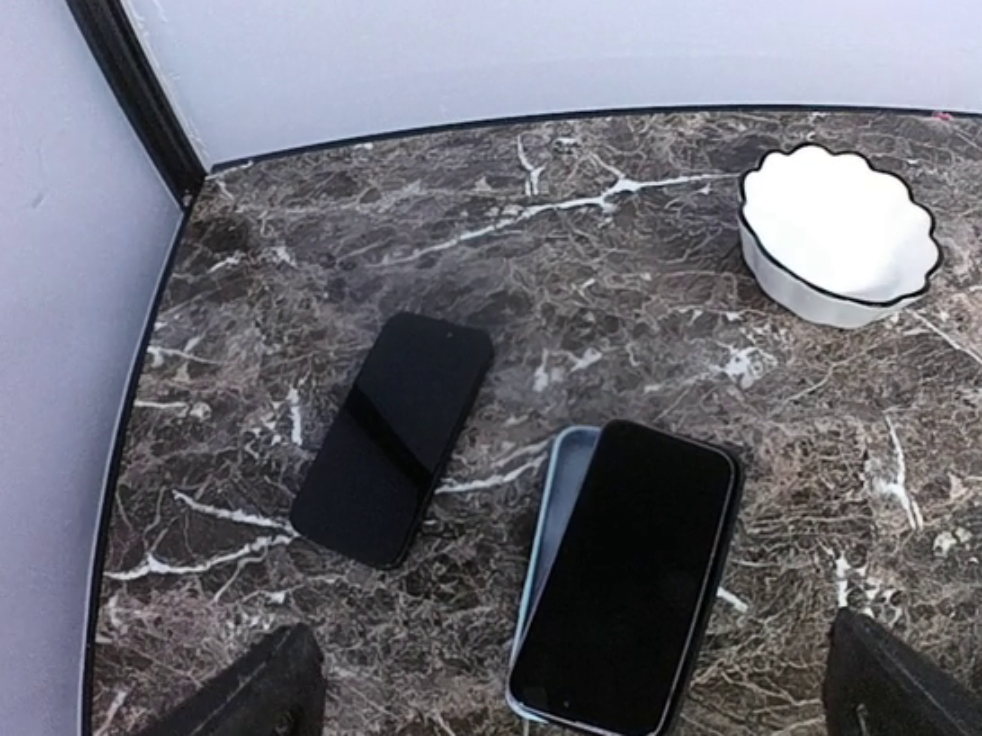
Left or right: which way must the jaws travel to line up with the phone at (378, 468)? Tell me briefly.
Left!
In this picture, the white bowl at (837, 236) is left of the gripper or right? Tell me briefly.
Easy: right.
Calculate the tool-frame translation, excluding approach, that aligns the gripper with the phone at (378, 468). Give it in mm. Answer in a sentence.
Move the gripper 101mm left and 106mm down.
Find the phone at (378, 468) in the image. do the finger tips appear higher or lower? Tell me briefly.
The finger tips are lower in the image.
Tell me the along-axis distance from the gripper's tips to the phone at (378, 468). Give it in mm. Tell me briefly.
Close to 198mm.
